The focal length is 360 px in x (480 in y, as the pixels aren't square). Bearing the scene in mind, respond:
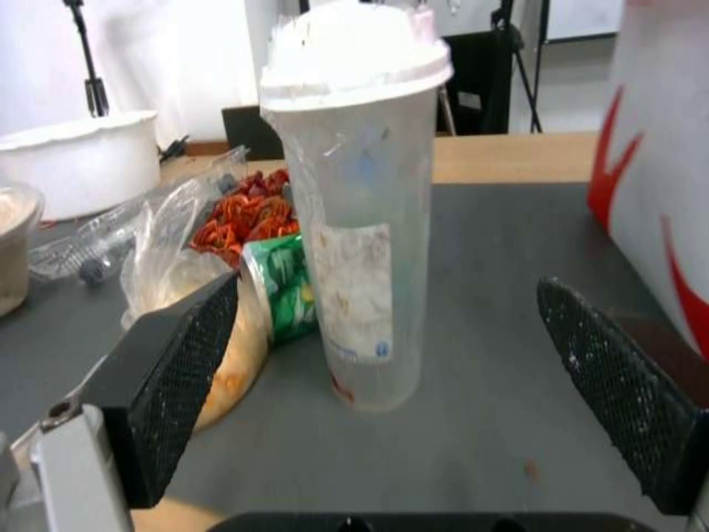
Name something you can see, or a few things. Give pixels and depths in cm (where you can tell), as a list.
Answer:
- clear cup (354, 221)
- green crumpled wrapper (284, 292): 24.3 cm

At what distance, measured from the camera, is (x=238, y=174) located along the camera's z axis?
44.6 centimetres

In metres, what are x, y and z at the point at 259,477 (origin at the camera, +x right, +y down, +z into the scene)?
(-0.049, 0.079, 0.180)

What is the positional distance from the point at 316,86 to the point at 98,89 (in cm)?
84.5

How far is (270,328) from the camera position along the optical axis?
9.44 inches

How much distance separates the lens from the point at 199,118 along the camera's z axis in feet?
2.649

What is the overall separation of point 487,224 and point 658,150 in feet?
0.553

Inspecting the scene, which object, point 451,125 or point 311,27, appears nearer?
point 311,27

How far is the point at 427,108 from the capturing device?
0.495 feet

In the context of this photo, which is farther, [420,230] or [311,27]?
[420,230]

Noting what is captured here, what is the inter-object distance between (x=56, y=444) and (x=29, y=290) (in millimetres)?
426

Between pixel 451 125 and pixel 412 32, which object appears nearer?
pixel 412 32

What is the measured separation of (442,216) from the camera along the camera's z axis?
402mm

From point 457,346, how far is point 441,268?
89mm

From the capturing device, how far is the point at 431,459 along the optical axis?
176 millimetres

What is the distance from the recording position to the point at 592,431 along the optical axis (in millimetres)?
176

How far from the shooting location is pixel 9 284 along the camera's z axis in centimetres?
32.2

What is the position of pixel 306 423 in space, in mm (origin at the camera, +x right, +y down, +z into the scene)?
(-28, 66, 202)
